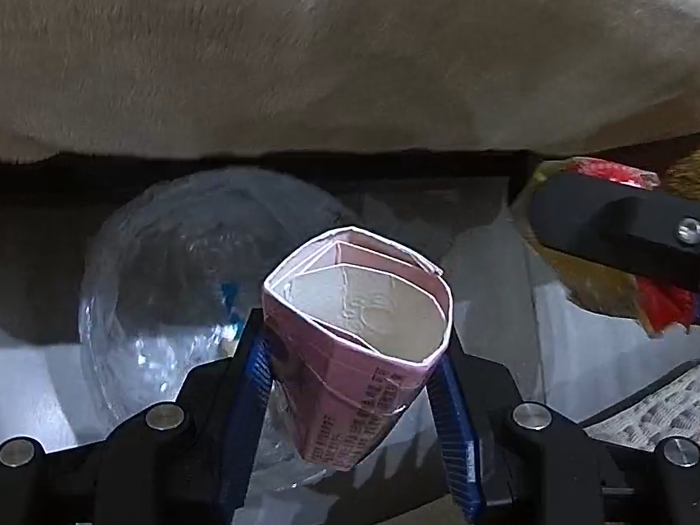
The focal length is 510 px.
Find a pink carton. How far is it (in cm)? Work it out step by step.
Position in the image: (356, 308)
Endpoints: (266, 279), (414, 397)
Apparent size = sqrt((414 - 266)^2 + (397 - 279)^2) = 189 px
True size ≈ 3.7 cm
Distance = focal length * true size / apparent size = 510 * 3.7 / 189 = 10.0 cm
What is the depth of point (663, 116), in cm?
24.1
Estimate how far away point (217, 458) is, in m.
0.069
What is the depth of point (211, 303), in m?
0.458
